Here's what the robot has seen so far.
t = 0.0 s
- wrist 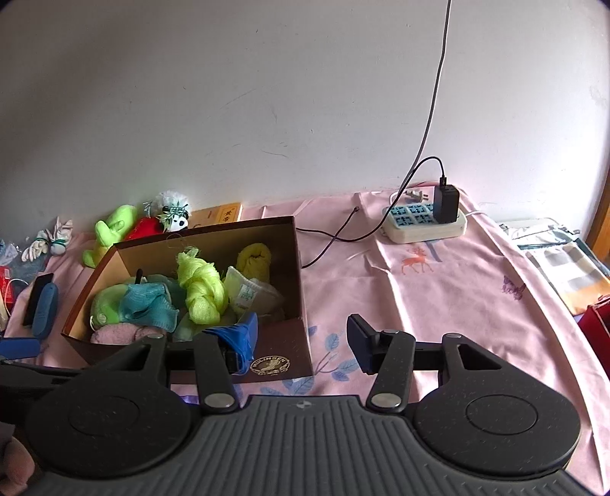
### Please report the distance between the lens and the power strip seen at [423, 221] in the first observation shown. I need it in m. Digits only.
0.508

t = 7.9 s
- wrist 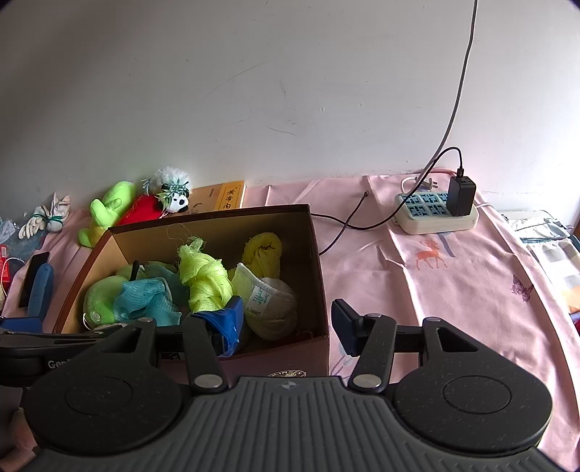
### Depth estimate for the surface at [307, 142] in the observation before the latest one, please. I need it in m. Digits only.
0.618

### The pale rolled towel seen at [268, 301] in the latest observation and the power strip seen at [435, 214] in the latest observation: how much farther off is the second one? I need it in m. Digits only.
0.168

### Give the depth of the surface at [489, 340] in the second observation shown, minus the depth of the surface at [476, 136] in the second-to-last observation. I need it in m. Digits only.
-0.351

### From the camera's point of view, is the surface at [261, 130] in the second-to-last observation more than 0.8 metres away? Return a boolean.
False

